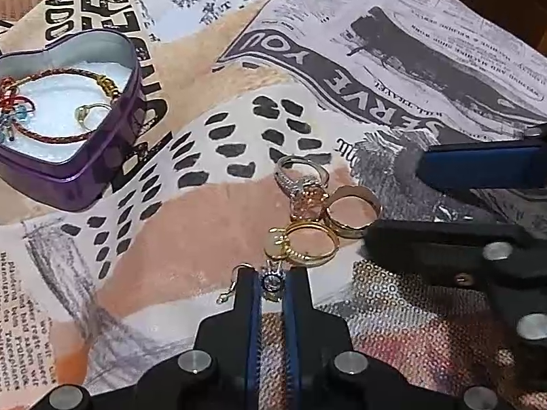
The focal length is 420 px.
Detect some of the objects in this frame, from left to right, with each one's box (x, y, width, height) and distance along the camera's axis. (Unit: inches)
gold ring: [264, 221, 75, 46]; 5.4 in
silver ring: [275, 155, 55, 44]; 6.1 in

